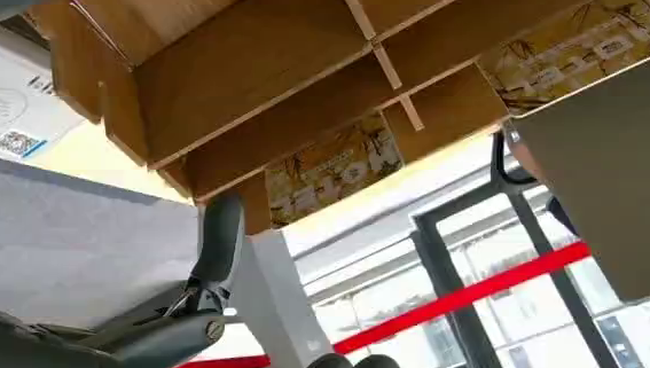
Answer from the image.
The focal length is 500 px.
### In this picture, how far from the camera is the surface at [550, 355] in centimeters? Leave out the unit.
341

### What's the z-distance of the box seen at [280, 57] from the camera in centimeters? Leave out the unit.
20

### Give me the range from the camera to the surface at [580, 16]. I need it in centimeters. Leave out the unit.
19

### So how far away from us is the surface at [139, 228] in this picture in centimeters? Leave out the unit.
250

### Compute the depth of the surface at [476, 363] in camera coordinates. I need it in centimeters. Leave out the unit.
349

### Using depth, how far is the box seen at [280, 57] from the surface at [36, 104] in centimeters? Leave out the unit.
16

